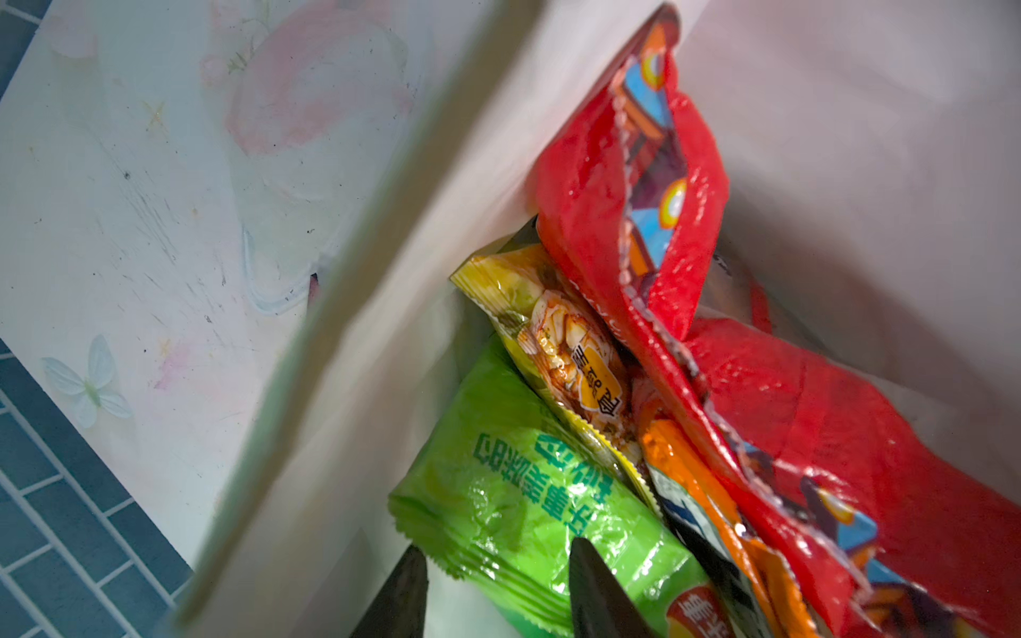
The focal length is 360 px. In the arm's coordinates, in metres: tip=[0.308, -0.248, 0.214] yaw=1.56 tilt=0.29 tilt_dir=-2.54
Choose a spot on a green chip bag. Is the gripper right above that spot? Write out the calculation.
Green chip bag: at (494, 499)
Where the gripper would land: (497, 540)
Offset right in the image: about -0.002 m
Offset up in the image: about 0.008 m
Image right, in the arm's axes = (cos(yaw), sin(yaw)) = (cos(1.56), sin(1.56)) = (0.011, 1.000)
Image up, in the arm's axes = (-sin(yaw), cos(yaw)) = (-1.000, 0.011)
Move = offset right * image right + offset up * image up = -0.002 * (0.011, 1.000) + 0.008 * (-1.000, 0.011) = (-0.008, -0.002) m
Goal = tip + move = (0.308, -0.248) + (-0.008, -0.002) = (0.300, -0.250) m
Distance to move = sqrt((-0.008)^2 + (-0.002)^2) = 0.008 m
Lined up (within 0.02 m)? 0.008 < 0.02, so yes
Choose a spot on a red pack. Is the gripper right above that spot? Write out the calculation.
Red pack: at (873, 517)
Where the gripper would land: (497, 540)
Offset right in the image: about 0.098 m
Offset up in the image: about 0.009 m
Image right, in the arm's axes = (cos(yaw), sin(yaw)) = (cos(1.56), sin(1.56)) = (0.011, 1.000)
Image up, in the arm's axes = (-sin(yaw), cos(yaw)) = (-1.000, 0.011)
Move = offset right * image right + offset up * image up = 0.098 * (0.011, 1.000) + 0.009 * (-1.000, 0.011) = (-0.008, 0.098) m
Goal = tip + move = (0.308, -0.248) + (-0.008, 0.098) = (0.300, -0.150) m
Distance to move = sqrt((-0.008)^2 + 0.098^2) = 0.098 m
Lined up (within 0.02 m)? 0.098 >= 0.02, so no
